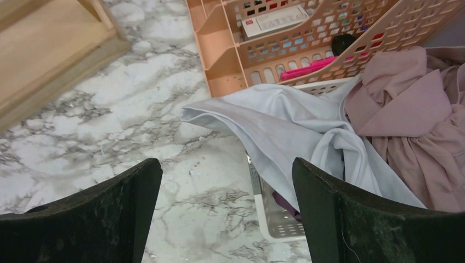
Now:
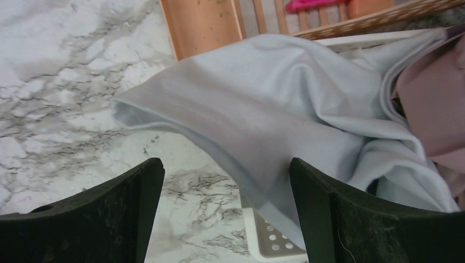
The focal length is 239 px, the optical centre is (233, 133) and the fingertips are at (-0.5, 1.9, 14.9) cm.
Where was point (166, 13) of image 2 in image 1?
[209, 86]
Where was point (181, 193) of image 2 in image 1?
[213, 206]
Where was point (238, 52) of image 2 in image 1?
[245, 93]
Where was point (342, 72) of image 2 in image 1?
[310, 101]
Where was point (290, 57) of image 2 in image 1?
[275, 93]
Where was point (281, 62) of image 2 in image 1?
[270, 96]
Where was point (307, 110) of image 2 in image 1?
[288, 119]
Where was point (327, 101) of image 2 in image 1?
[299, 114]
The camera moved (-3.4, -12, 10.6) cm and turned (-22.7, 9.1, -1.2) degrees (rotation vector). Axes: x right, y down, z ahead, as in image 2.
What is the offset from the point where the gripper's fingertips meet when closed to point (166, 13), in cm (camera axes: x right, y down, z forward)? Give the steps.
Same point in image 1: (209, 86)
Lens distortion: small
Corrected for the turn = (209, 86) rotated by (22.7, -9.1, 1.2) degrees = (163, -32)
Disparity in y = -32 - 13 = -45 px
Pixels from centre = -32 - 133 = -165 px
Depth = (focal length * move down - pixels from centre * move ahead) / disparity = (239 * (-12) - (-165) * 10.6) / (-45) = (-2868 - (-1749)) / (-45) = -1119 / (-45) = 24.9 cm
Right of the camera = (x - centre x) * depth / focal length = (166 - 233) * 24.9 / 239 = -7.0 cm
Down from the camera = (y - centre y) * depth / focal length = (13 - 133) * 24.9 / 239 = -12.5 cm
From the fingertips = (right, down, depth) - fingertips = (-7.0, -12.5, 24.9) - (-0.5, 1.9, 14.9) = (-6.5, -14.4, 10.0) cm
Would closing now pinch that exact spot? no
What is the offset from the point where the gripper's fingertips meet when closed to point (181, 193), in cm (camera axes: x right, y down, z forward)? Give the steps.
Same point in image 1: (213, 206)
Lens distortion: small
Corrected for the turn = (213, 206) rotated by (22.7, -9.1, 1.2) degrees = (174, 109)
Disparity in y = 109 - 193 = -84 px
Pixels from centre = 109 - 133 = -24 px
Depth = (focal length * move down - pixels from centre * move ahead) / disparity = (239 * (-12) - (-24) * 10.6) / (-84) = (-2868 - (-254.4)) / (-84) = -2613.6 / (-84) = 31.1 cm
Right of the camera ~ -6.8 cm
Down from the camera ~ 8.0 cm
From the fingertips = (right, down, depth) - fingertips = (-6.8, 8.0, 31.1) - (-0.5, 1.9, 14.9) = (-6.3, 6.1, 16.2) cm
Would closing now pinch that exact spot? no
